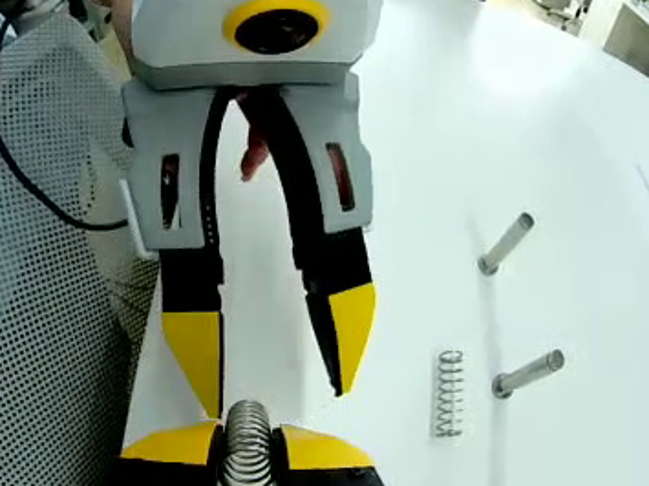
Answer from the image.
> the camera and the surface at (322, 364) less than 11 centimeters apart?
no
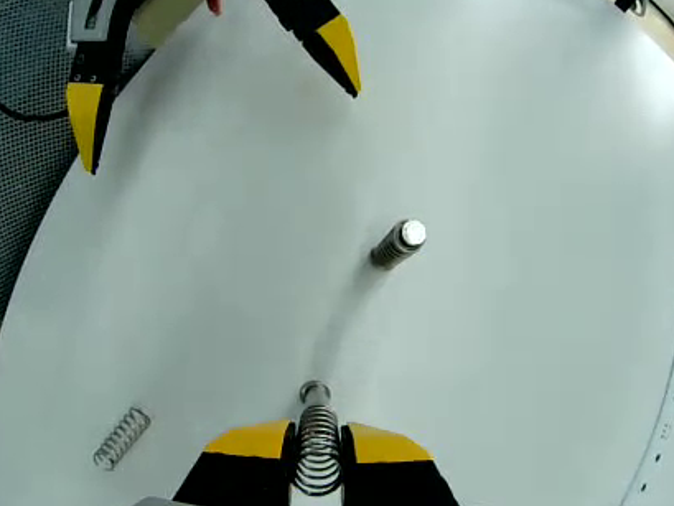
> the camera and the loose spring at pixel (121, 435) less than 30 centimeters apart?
yes
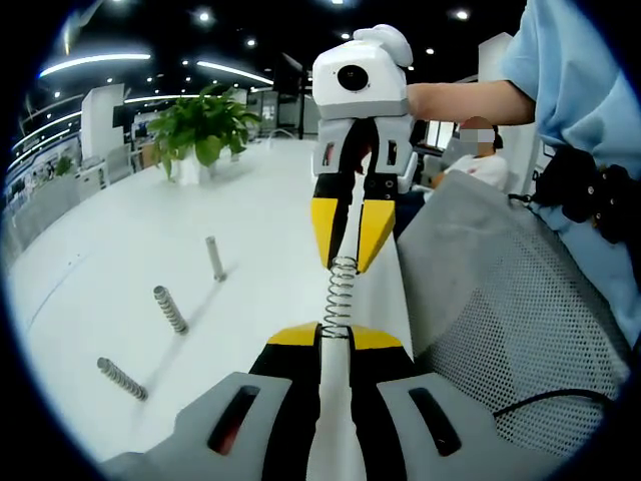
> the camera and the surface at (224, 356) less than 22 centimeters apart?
yes
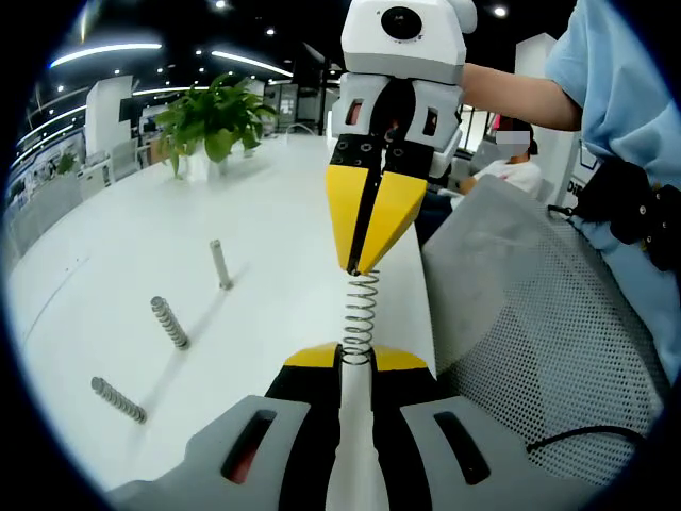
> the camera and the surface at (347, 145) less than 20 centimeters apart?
yes
